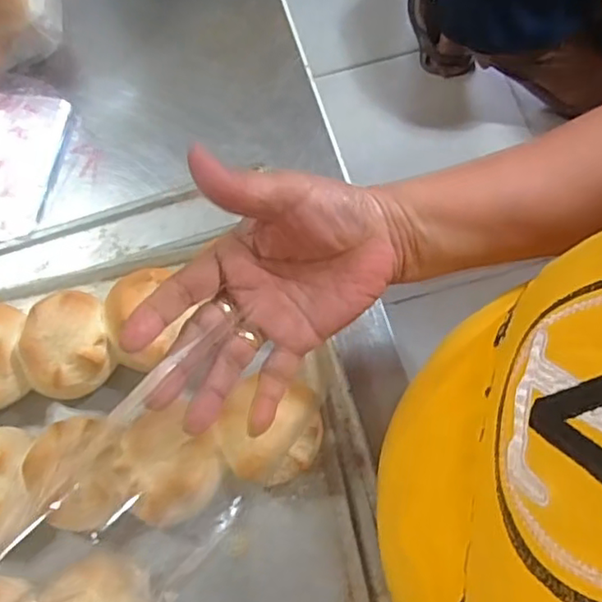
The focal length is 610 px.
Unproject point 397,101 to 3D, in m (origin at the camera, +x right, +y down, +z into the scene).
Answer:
(0.231, -0.480, 1.431)

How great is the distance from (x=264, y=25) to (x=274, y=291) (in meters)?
0.41

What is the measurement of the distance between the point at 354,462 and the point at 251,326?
6.95 inches

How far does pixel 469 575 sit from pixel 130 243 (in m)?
0.39

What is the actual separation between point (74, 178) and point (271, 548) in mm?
378

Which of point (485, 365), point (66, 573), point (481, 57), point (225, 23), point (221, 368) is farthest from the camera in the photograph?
point (481, 57)

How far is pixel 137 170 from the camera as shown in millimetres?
581

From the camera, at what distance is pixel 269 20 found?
0.62m

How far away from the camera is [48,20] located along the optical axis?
58.2cm

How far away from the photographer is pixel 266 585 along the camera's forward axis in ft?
1.45

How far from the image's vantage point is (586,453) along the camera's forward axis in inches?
7.58

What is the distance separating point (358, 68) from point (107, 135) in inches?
38.96

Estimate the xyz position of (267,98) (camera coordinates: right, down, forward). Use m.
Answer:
(-0.033, -0.201, 0.592)

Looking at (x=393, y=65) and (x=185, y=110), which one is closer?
(x=185, y=110)

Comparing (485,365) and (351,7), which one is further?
(351,7)

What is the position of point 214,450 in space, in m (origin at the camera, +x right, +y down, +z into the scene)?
(-0.061, 0.105, 0.437)

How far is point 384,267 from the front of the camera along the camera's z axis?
0.33 meters

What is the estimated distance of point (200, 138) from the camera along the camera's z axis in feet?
1.90

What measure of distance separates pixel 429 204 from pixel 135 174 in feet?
1.15

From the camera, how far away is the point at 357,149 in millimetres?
1281

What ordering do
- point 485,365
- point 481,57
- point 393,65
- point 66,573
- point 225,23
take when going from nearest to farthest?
1. point 485,365
2. point 66,573
3. point 225,23
4. point 481,57
5. point 393,65

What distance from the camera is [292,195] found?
11.76 inches

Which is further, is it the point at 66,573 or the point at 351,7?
the point at 351,7
